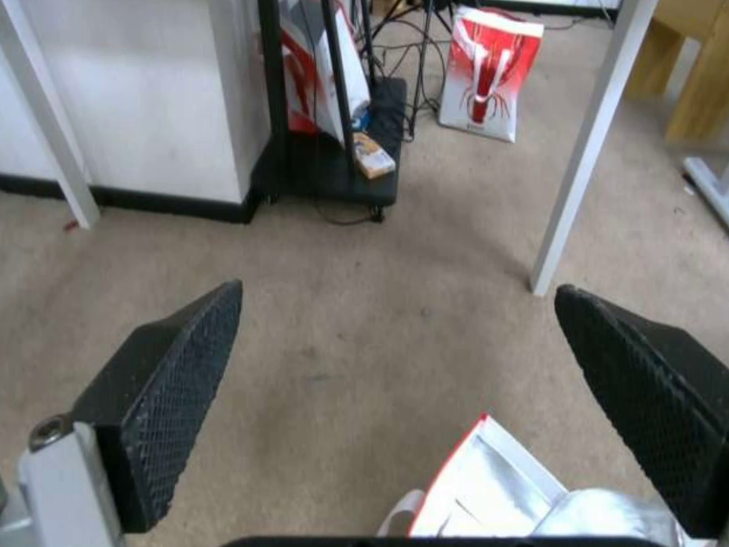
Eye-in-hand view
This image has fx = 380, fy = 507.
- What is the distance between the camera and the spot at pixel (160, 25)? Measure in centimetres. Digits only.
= 82.8
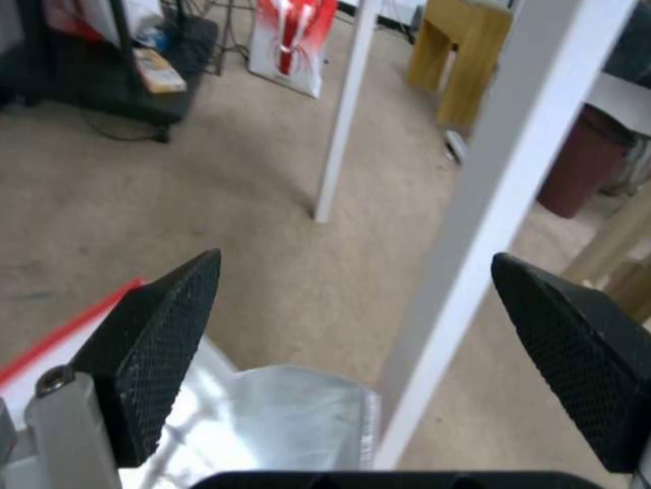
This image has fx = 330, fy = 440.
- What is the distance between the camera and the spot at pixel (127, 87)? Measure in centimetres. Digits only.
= 85.5
